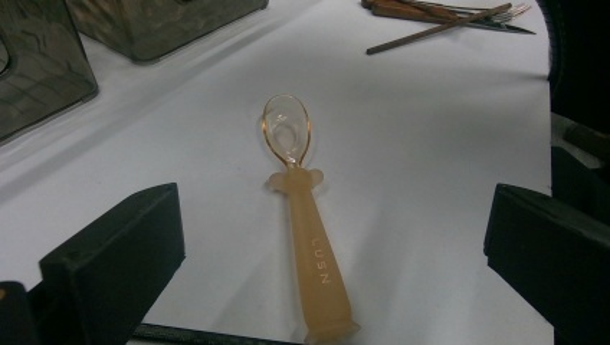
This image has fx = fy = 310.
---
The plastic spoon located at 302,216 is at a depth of 13.9 cm.
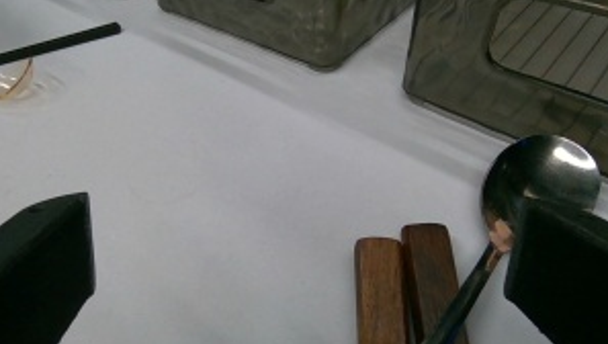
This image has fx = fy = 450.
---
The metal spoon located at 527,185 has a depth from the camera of 16.9 cm.
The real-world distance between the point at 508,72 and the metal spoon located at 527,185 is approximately 4.4 cm.
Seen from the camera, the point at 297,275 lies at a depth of 16.0 cm.
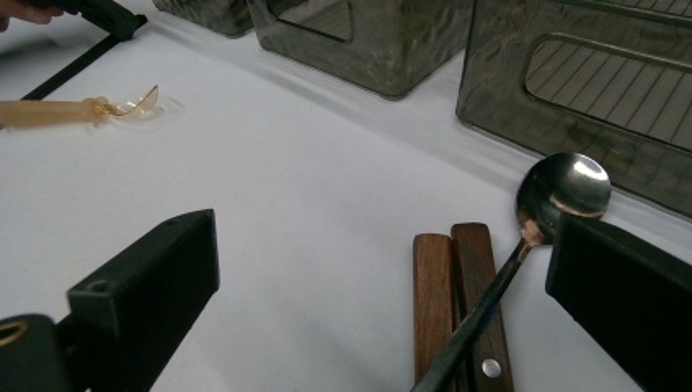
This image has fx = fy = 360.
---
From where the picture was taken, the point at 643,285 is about 6.6 cm away.
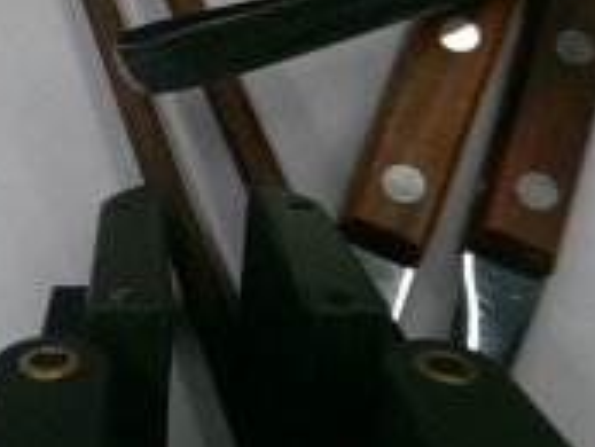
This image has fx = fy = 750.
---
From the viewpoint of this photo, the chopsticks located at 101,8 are 12.2 cm away.
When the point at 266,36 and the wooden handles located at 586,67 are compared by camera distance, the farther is the wooden handles located at 586,67.
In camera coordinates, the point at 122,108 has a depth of 11.7 cm.
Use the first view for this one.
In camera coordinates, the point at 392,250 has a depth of 15.1 cm.
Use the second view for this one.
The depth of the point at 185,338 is 14.5 cm.
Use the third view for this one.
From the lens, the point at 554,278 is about 8.8 cm away.
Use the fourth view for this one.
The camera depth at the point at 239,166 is 11.1 cm.
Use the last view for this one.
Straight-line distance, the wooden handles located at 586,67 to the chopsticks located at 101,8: 7.8 cm.
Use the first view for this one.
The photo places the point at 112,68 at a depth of 20.1 cm.
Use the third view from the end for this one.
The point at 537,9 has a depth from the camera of 27.1 cm.
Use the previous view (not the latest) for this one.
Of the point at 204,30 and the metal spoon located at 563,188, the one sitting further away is the point at 204,30.
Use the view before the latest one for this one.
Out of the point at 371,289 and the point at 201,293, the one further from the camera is the point at 371,289.
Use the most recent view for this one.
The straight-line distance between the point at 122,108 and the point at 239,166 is 2.3 cm.
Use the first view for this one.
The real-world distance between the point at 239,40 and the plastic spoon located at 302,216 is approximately 17.3 cm.
